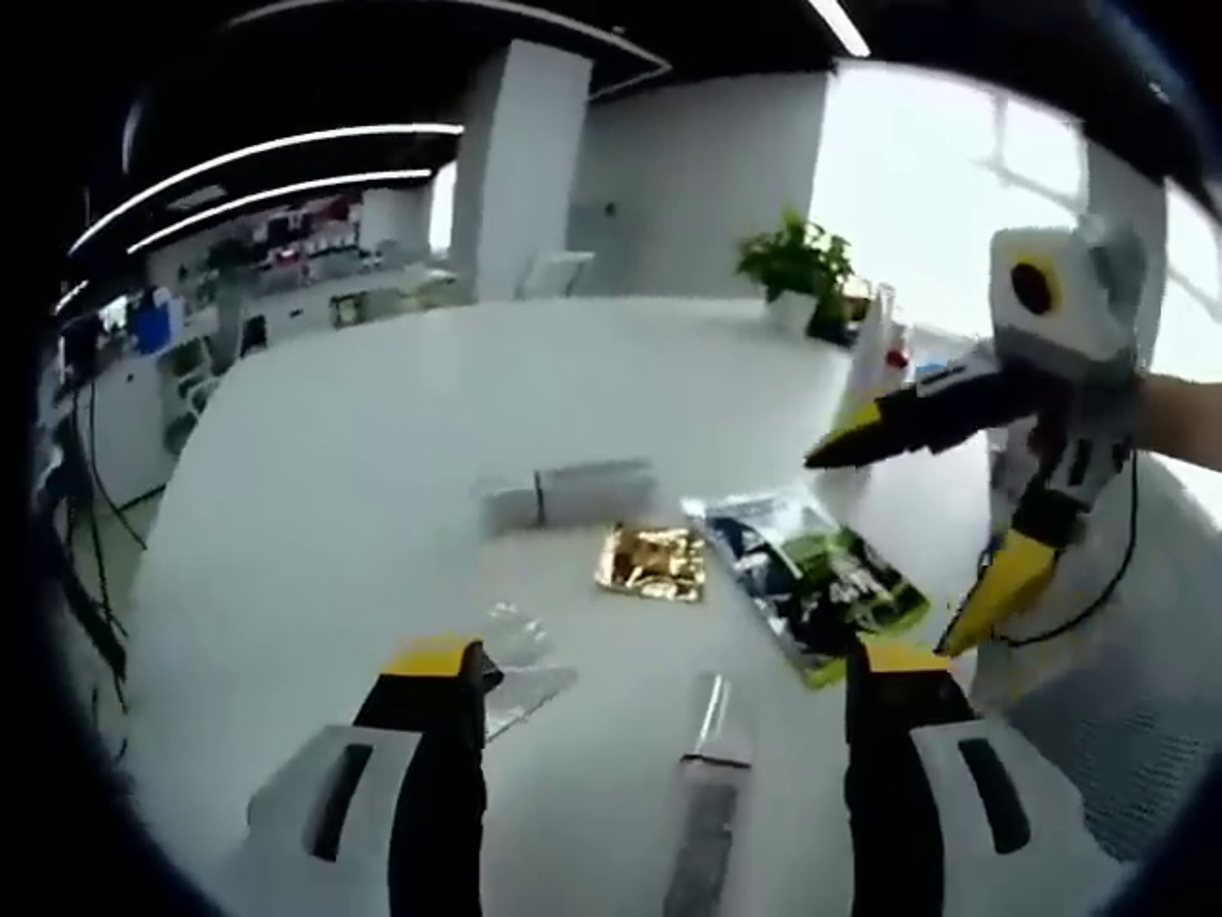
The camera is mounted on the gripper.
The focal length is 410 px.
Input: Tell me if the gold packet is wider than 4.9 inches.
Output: no
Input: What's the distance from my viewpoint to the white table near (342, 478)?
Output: approximately 10.1 inches
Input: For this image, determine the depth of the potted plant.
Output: approximately 36.9 inches
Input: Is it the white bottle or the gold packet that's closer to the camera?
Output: the gold packet
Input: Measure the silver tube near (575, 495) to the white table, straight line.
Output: approximately 7.9 inches
